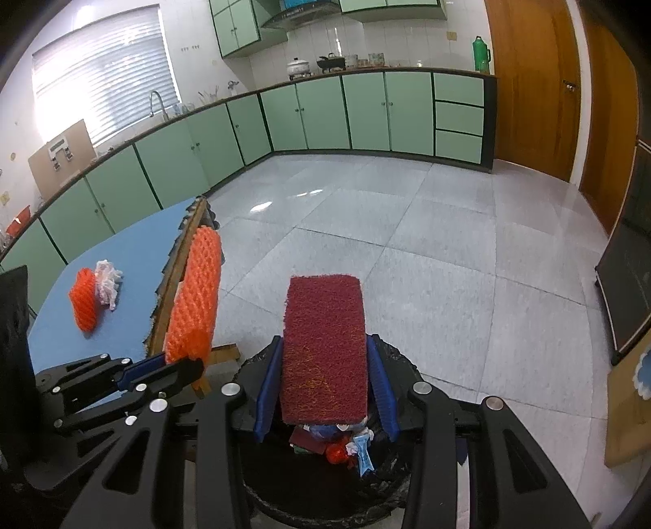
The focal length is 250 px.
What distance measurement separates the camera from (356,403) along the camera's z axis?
9.5cm

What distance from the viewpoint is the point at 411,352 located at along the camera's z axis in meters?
0.668

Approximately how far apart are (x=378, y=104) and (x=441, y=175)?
0.738 metres

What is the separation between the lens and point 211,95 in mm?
1913

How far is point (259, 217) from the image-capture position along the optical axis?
139.3 centimetres

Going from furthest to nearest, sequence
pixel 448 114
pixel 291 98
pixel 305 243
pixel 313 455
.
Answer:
pixel 291 98 > pixel 448 114 > pixel 305 243 > pixel 313 455

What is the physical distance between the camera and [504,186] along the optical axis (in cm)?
128.5

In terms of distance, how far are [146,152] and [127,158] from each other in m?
0.157

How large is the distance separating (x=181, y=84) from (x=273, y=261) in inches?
88.52

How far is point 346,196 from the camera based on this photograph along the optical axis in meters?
1.397

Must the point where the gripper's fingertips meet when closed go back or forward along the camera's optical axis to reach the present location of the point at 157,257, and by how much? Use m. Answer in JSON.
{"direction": "forward", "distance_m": 0.176}

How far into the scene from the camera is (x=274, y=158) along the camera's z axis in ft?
7.498

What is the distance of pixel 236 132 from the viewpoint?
1.904 meters

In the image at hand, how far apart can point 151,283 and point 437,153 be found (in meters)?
1.932

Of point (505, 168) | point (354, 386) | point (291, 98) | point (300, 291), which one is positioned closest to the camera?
point (354, 386)

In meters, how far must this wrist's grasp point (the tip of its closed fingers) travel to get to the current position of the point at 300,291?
0.033

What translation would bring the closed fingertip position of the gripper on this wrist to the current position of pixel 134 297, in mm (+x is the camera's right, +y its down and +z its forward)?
(-248, -9, 124)

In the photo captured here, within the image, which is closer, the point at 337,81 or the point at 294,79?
the point at 337,81

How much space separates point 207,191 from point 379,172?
1396 mm

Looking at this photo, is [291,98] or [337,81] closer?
[337,81]

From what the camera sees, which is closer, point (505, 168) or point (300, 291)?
point (300, 291)

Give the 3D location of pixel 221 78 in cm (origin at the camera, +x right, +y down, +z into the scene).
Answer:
(-114.7, -216.9, 192.0)

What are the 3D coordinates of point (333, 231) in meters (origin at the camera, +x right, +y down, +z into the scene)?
(0.033, -0.210, 1.159)

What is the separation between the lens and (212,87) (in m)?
1.890

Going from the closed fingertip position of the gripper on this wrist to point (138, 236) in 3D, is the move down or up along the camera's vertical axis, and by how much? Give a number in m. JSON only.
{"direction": "up", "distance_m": 0.117}

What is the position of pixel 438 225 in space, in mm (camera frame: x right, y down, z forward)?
(527, -238, 1074)

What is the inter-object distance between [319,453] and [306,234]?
0.939 m
